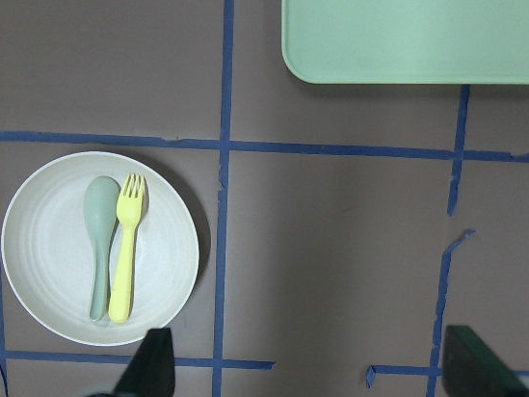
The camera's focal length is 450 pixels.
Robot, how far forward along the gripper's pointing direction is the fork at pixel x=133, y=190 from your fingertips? Roughly 29.9cm.
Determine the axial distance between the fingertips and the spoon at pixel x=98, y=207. 29.6cm ahead.
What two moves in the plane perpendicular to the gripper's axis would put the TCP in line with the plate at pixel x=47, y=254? Move 25.7cm left and 5.3cm down.
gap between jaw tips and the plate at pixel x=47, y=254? About 40.2cm.
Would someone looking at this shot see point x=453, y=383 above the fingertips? No.
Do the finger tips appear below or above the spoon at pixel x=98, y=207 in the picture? The finger tips appear below the spoon at pixel x=98, y=207 in the picture.
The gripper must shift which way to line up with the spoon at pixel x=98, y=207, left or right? The answer is left.
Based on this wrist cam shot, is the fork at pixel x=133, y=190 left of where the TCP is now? Yes.
